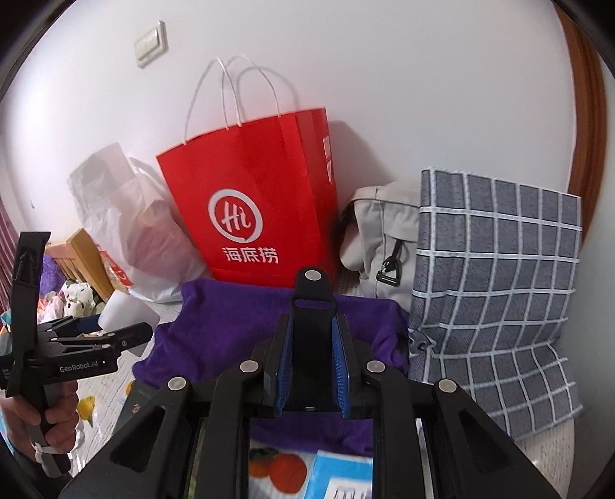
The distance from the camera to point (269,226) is 30.1 cm.
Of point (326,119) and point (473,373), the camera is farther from point (326,119).
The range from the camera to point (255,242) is 32.4 cm.
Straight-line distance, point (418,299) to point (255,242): 22.3 cm.
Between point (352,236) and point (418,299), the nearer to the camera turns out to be point (418,299).
